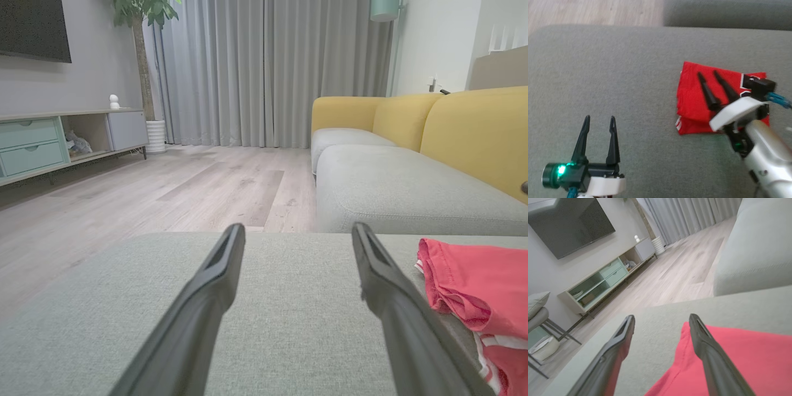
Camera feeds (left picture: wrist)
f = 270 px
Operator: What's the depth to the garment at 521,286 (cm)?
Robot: ~21.6 cm
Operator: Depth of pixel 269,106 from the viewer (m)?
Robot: ~3.564 m
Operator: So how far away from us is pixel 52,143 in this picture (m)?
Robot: ~1.864 m
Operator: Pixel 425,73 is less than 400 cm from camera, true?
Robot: yes
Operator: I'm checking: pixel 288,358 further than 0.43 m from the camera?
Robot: no
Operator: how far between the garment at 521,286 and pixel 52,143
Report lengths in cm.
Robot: ~233.5 cm
